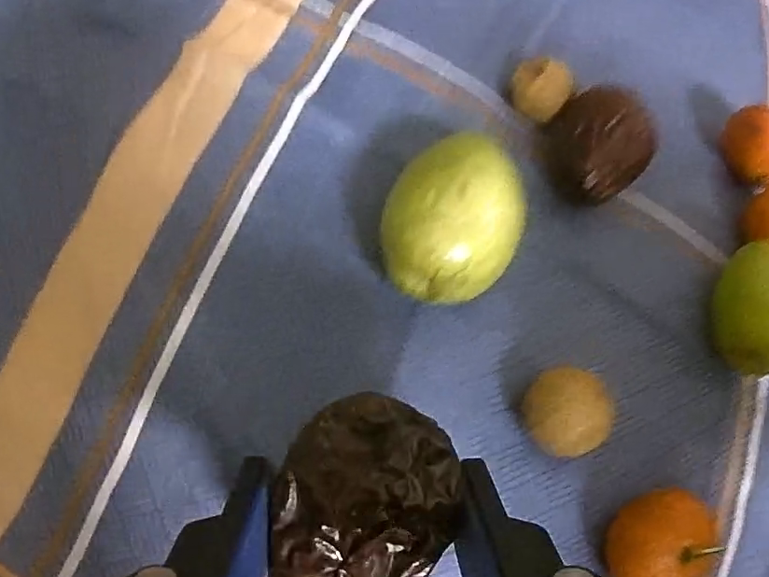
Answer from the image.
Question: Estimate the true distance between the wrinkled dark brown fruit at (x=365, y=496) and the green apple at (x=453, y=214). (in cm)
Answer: 7.9 centimeters

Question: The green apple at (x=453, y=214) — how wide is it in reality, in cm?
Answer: 3.8 centimeters

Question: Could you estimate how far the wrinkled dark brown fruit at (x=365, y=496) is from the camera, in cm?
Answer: 10.1 centimeters

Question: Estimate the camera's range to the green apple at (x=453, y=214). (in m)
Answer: 0.147 meters

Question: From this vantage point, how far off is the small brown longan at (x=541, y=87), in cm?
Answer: 18.3 centimeters

